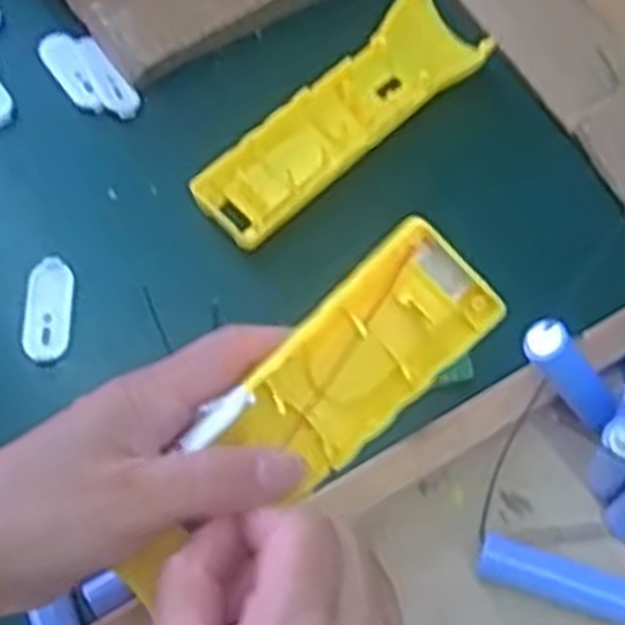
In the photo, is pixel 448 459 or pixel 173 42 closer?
pixel 448 459

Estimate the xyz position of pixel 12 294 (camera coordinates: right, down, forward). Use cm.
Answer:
(-13.5, -0.8, 49.4)

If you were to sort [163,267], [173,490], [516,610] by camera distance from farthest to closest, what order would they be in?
1. [163,267]
2. [516,610]
3. [173,490]

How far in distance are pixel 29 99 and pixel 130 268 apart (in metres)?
0.111

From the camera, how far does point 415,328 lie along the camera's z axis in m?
0.339

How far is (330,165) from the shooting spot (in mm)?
508

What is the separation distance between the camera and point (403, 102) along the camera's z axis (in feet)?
1.721

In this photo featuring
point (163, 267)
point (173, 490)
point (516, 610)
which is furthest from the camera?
point (163, 267)

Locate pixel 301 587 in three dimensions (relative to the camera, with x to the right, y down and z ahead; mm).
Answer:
(-3, 73, 279)

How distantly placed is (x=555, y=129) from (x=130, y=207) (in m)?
0.209

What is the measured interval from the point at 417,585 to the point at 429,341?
136 mm

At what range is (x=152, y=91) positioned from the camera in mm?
544

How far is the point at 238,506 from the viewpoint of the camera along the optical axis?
0.321m

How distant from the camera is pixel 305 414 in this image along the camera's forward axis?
1.109 feet

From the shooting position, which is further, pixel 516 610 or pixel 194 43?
pixel 194 43

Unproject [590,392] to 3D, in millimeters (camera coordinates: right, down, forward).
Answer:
(120, 35, 452)

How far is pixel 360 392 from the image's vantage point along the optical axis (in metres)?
0.348

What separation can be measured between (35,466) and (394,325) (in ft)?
0.386

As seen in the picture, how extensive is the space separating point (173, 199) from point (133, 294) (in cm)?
5.0

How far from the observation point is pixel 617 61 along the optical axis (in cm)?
53.6

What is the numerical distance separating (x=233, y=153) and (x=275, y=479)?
22.7 cm

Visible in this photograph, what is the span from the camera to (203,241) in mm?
509
